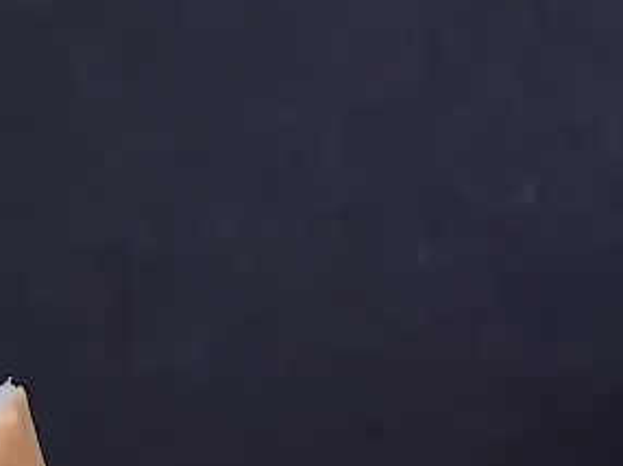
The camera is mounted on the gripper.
Question: Distance of the point at x=452, y=51 from the lens?
Answer: around 0.376 metres

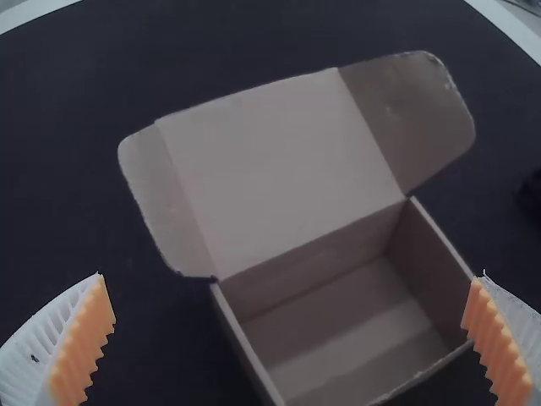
Question: Distance of the lid seen at x=280, y=168 from the lens?
Answer: around 0.345 metres

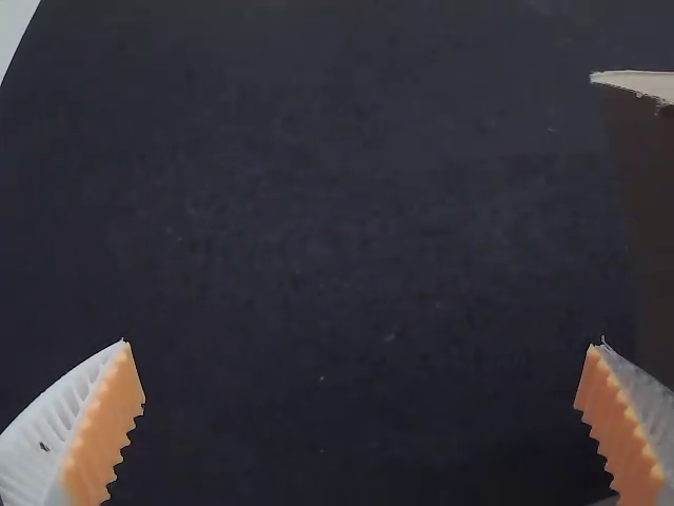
Question: Distance of the point at x=54, y=432 from the lens?
Answer: around 0.096 metres

